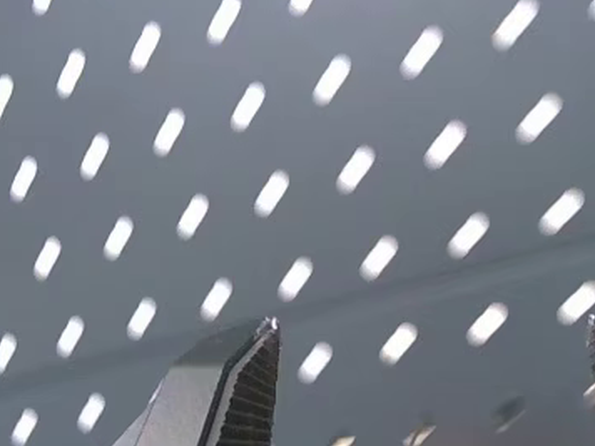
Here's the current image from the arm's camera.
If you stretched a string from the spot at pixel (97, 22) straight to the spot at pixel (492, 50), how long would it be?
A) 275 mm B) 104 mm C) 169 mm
B) 104 mm
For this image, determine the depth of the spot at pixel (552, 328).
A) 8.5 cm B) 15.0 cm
B) 15.0 cm
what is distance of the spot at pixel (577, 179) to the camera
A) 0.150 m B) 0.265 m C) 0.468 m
A) 0.150 m
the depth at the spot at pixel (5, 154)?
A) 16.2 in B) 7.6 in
B) 7.6 in
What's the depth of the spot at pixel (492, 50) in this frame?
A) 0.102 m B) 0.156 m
B) 0.156 m
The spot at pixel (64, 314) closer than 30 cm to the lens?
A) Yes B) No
A) Yes
